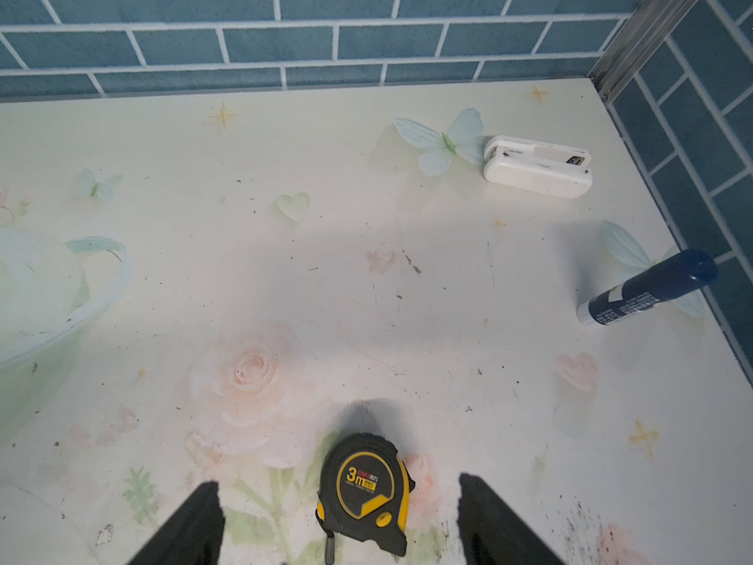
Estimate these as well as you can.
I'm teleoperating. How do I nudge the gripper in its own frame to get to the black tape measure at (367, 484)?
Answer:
Move the gripper 2.3 cm right, 11.1 cm down and 8.6 cm forward.
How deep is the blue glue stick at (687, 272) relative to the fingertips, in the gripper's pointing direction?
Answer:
Estimated 15.0 cm.
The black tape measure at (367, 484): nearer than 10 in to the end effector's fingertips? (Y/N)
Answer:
Y
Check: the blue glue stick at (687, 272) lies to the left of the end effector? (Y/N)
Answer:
N
